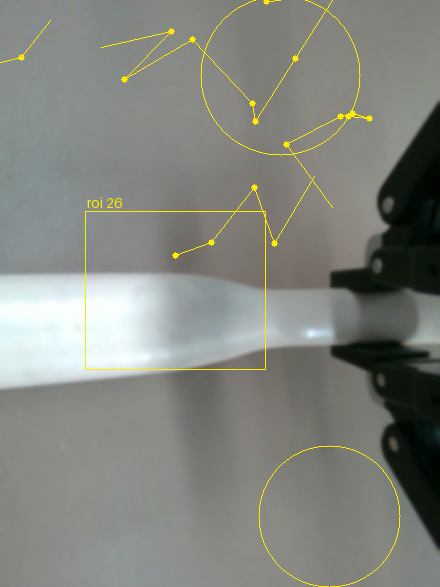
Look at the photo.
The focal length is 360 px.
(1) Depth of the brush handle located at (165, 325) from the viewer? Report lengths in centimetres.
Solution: 13.9 centimetres
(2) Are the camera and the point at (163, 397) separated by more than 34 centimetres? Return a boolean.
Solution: false
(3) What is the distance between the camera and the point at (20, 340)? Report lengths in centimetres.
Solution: 13.1 centimetres
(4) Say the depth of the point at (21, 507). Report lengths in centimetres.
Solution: 19.0 centimetres
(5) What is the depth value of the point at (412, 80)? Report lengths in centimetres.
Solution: 25.3 centimetres
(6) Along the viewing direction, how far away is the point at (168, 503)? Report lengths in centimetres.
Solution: 21.5 centimetres
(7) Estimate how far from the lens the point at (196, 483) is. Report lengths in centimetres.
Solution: 22.0 centimetres
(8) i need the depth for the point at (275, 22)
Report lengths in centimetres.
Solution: 22.0 centimetres
